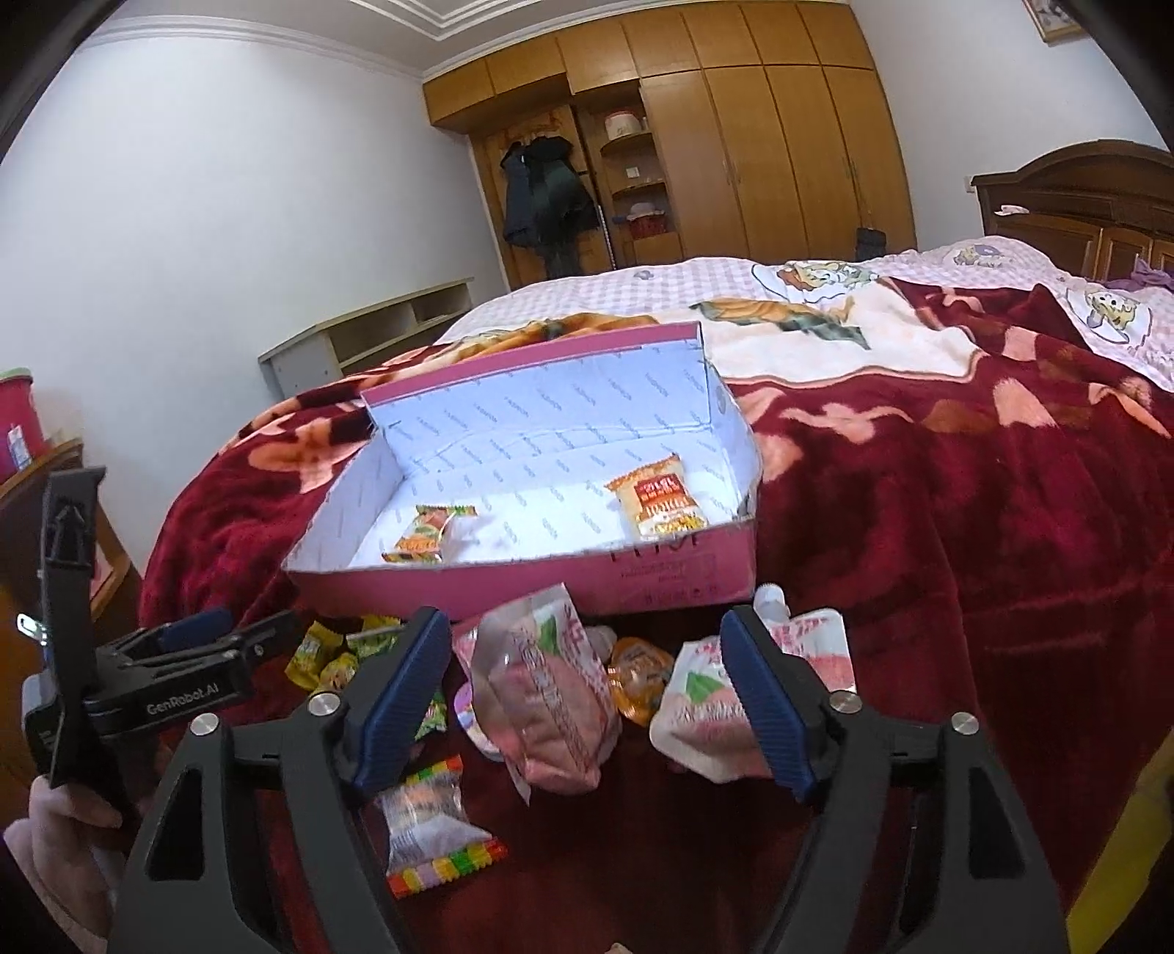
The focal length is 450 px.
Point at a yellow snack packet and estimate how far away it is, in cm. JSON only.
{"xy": [654, 498], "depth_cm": 24.5}
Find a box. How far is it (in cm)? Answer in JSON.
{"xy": [523, 435], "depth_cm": 35.5}
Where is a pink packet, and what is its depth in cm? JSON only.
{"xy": [544, 704], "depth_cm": 13.1}
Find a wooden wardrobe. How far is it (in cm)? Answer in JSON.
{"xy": [772, 150], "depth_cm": 199.0}
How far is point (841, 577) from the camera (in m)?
0.192
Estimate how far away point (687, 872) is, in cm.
11.2
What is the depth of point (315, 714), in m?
0.065
